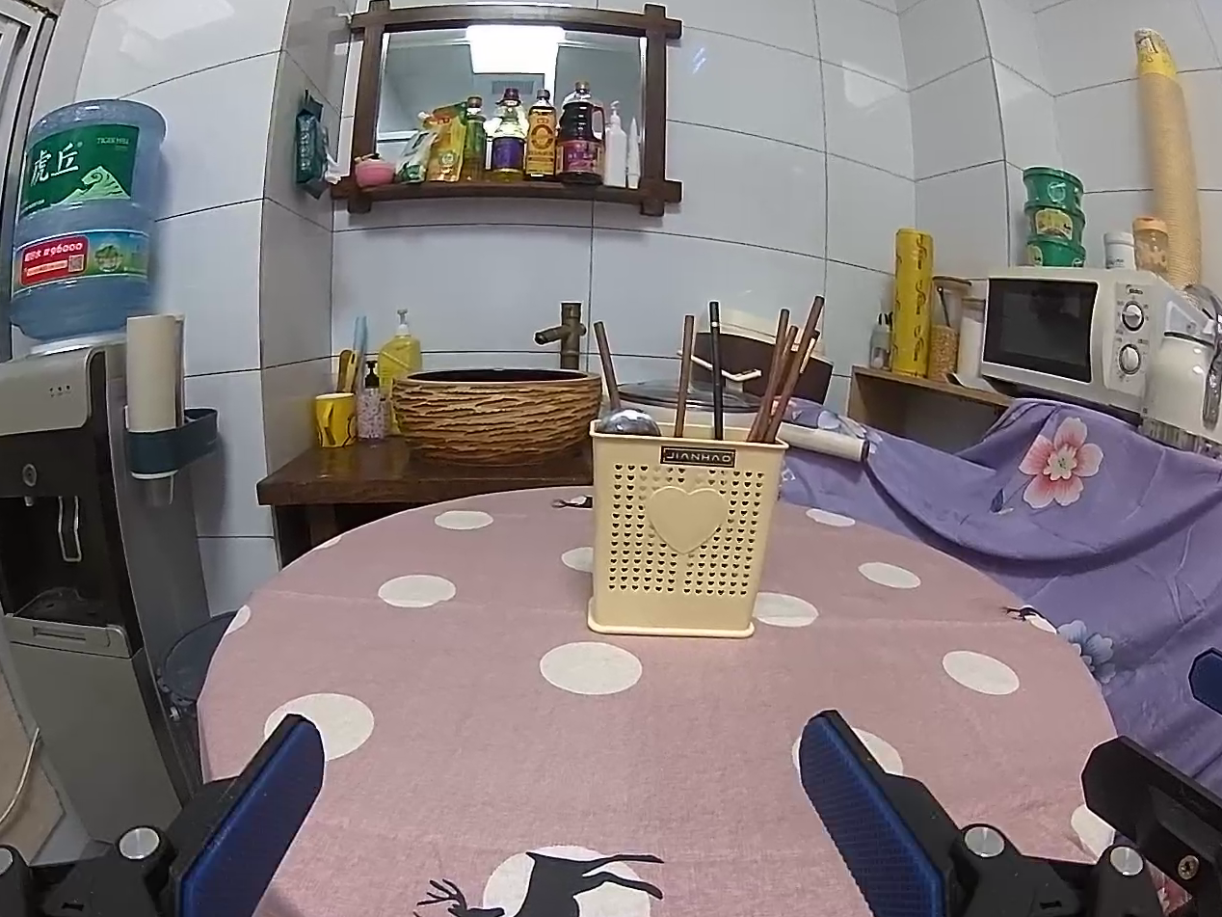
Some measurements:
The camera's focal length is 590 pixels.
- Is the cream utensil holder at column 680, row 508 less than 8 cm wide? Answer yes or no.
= no
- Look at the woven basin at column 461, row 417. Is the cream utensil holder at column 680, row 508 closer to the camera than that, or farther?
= closer
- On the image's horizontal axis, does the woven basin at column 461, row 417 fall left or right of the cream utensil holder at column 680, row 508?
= left
